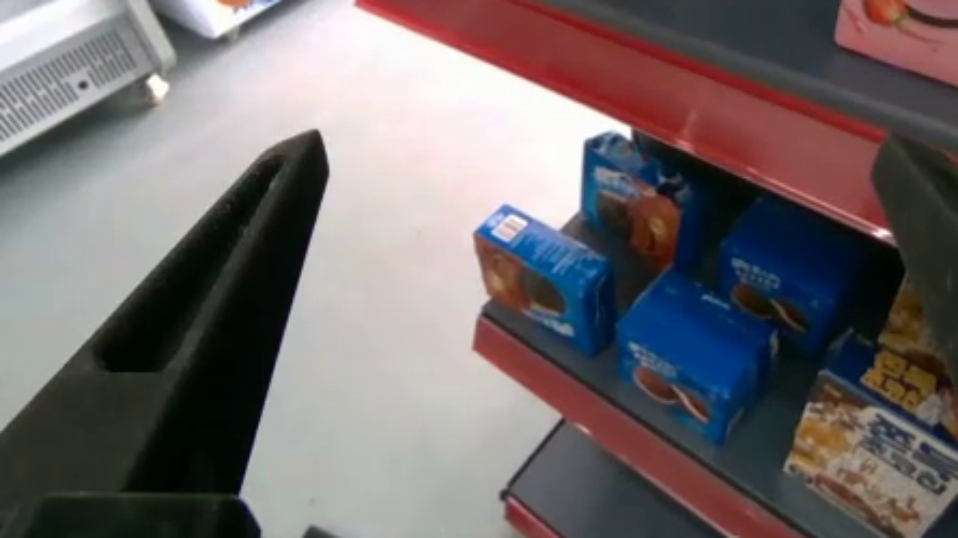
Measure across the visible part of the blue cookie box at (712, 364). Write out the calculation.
Real size ≈ 12.4 cm
Opposite edges: (632, 307), (757, 396)
Size in the image = √((757 − 632)² + (396 − 307)²) = 153 px
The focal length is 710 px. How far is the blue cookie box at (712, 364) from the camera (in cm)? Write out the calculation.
Distance = focal length × real size ÷ size in the image = 710 × 12.4 ÷ 153 = 57.5 cm
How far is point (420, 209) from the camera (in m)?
1.509
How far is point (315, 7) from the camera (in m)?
2.089
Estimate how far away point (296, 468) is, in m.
1.146
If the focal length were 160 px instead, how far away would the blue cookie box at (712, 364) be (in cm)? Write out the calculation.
Distance = focal length × real size ÷ size in the image = 160 × 12.4 ÷ 153 = 13.0 cm
